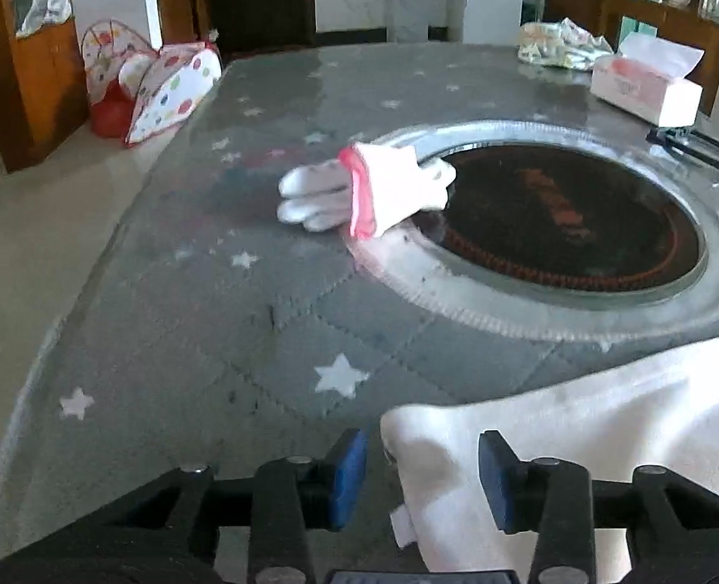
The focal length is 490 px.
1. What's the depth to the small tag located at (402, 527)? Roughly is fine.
155 millimetres
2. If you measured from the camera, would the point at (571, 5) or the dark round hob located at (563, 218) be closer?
the dark round hob located at (563, 218)
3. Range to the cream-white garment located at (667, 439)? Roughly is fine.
166 millimetres
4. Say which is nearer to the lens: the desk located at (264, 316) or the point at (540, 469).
the point at (540, 469)
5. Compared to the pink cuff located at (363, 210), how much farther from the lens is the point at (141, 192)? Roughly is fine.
104 millimetres
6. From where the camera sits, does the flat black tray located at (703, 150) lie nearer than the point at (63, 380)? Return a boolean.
false
